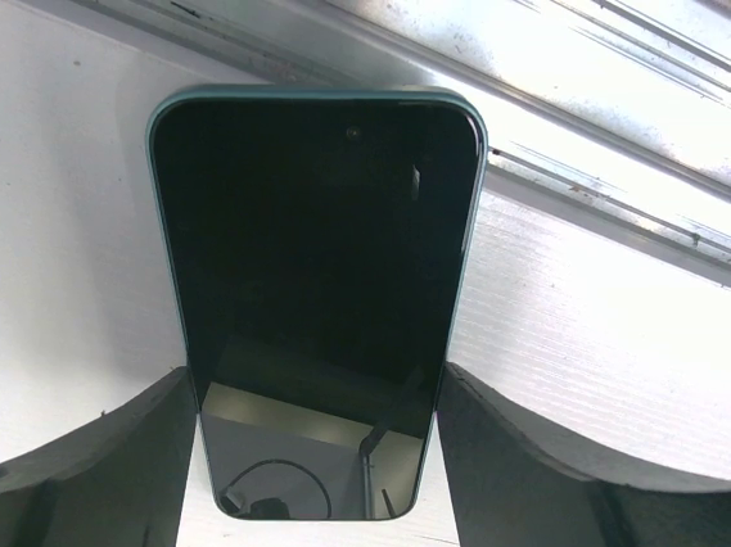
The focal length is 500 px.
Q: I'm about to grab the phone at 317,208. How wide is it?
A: 6.9cm.
